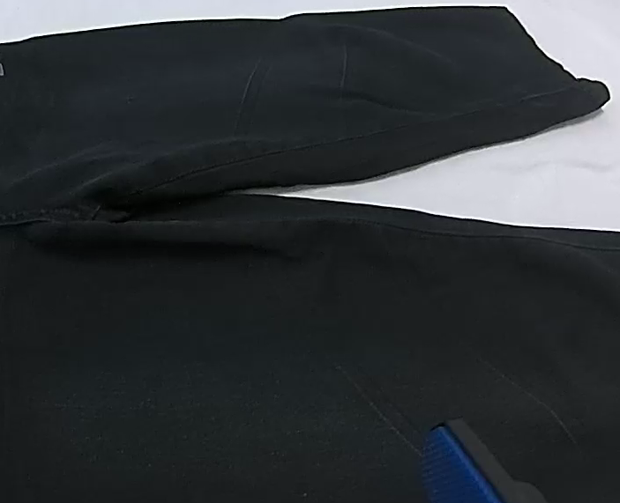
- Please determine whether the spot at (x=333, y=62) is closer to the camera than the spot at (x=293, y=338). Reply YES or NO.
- NO
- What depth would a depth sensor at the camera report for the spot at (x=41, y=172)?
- roughly 29.4 centimetres
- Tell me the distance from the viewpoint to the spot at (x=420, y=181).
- roughly 34.5 centimetres
